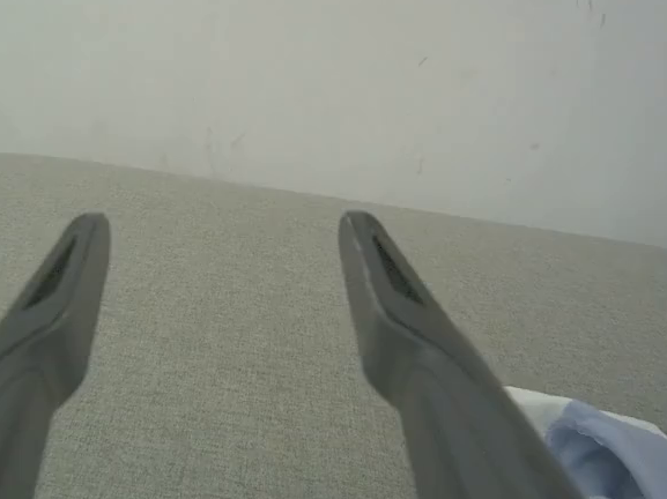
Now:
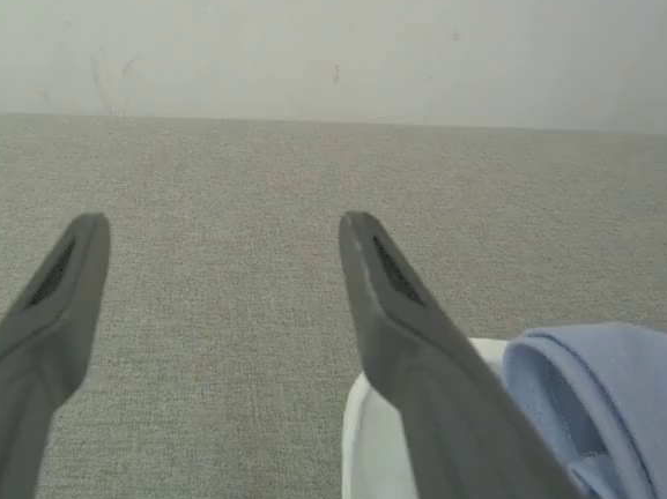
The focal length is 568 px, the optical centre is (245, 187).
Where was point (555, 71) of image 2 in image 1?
[627, 187]
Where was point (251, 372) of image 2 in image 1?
[349, 396]
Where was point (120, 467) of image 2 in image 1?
[250, 447]
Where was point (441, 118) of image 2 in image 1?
[514, 218]
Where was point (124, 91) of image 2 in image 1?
[229, 162]
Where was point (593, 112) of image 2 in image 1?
[663, 230]
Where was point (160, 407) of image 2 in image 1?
[279, 409]
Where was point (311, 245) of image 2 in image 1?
hidden
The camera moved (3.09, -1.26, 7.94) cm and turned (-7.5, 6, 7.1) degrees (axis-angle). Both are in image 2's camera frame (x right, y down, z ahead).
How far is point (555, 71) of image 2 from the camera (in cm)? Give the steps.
In image 1: (627, 187)
Lens distortion: too large to triangulate
Estimated depth ~ 65.1 cm
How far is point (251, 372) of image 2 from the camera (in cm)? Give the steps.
In image 1: (349, 396)
Lens distortion: small
With the camera's turn undone = (349, 396) rotated by (7.5, -6, -7.1) degrees = (305, 303)
Parallax in y = 303 - 372 = -69 px
Pixels from centre = 303 - 187 = 116 px
Depth = (focal length * move down - pixels from centre * move ahead) / parallax = (568 * (-1.26) - 116 * 7.94) / (-69) = (-715.68 - 921.04) / (-69) = -1636.72 / (-69) = 23.7 cm
